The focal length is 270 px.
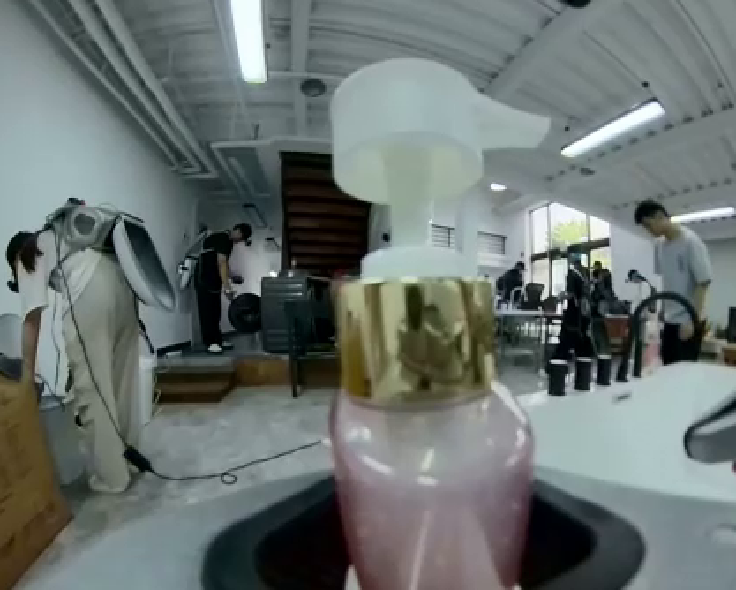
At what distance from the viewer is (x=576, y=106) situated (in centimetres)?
183.9

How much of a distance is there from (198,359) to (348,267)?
2.629 m

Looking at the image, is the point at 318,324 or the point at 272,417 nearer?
the point at 272,417

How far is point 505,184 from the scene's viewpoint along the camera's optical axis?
10.543ft

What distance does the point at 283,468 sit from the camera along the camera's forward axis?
1109 millimetres

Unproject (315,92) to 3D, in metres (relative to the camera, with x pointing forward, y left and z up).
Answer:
(1.865, 0.452, 1.559)

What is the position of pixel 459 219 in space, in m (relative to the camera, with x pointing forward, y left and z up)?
(3.032, -1.067, 0.920)

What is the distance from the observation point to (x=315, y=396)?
217.3cm

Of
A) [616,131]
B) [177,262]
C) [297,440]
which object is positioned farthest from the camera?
[177,262]

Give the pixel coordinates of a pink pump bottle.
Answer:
(429,495)

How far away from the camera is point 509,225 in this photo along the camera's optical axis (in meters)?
5.703

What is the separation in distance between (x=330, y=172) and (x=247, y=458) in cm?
317.1

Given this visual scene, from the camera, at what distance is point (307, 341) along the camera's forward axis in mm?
2774

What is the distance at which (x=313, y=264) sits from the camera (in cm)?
435.3

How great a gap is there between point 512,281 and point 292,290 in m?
2.857

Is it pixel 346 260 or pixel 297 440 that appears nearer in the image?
pixel 297 440

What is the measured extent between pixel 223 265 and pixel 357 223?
1.965 m

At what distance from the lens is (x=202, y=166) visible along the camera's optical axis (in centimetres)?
287.5
